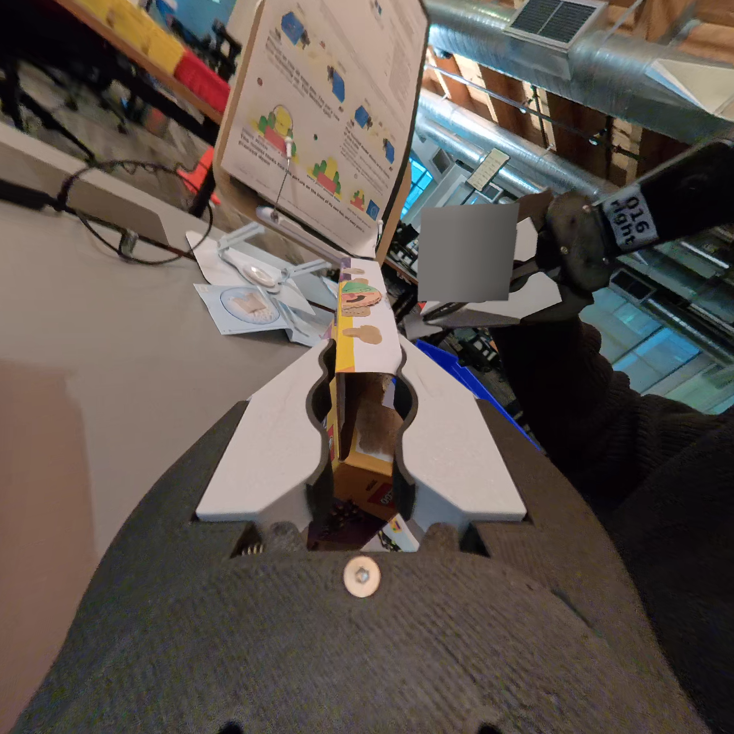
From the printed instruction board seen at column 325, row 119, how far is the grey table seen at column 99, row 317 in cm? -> around 37 centimetres
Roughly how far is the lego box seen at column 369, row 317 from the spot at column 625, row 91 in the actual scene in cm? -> around 336 centimetres
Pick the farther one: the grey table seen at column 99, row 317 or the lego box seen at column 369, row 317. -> the grey table
